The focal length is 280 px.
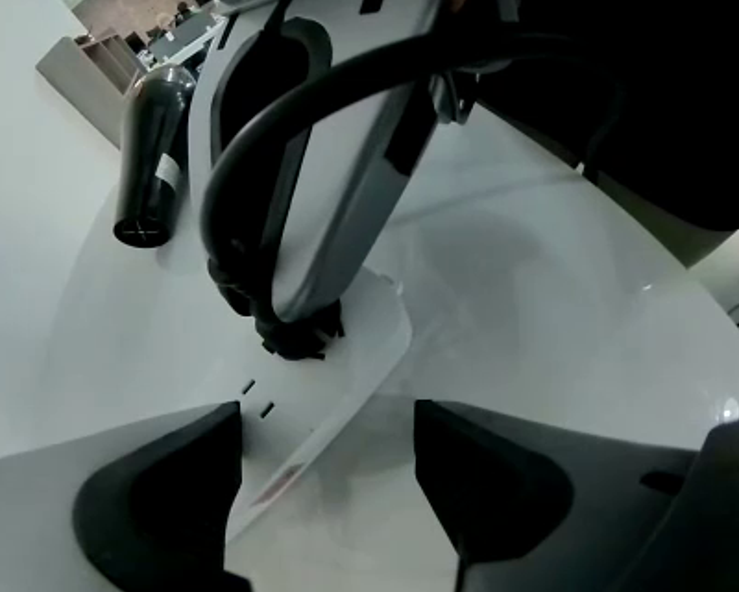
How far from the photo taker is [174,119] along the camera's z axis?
0.198m

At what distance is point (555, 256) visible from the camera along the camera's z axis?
0.131 m

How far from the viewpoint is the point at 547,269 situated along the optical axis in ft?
0.427

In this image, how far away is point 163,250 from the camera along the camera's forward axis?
7.88 inches

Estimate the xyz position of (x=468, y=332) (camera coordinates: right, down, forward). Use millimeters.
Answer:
(46, 17, 129)

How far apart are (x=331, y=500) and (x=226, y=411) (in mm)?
85

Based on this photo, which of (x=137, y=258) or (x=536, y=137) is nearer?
(x=536, y=137)

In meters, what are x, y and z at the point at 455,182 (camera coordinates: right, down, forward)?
(0.053, -0.068, 0.159)

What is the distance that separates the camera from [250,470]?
95 millimetres

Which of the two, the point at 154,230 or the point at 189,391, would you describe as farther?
the point at 154,230

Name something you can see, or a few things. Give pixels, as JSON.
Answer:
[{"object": "power strip", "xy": [314, 393]}]

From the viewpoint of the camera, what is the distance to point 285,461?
0.095 meters

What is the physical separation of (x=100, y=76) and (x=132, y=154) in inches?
32.17

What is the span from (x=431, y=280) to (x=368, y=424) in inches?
2.98

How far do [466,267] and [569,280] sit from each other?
2.07 inches

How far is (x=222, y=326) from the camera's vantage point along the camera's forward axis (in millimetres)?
161

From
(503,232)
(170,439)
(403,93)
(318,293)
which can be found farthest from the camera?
(503,232)

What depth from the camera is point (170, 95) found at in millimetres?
197
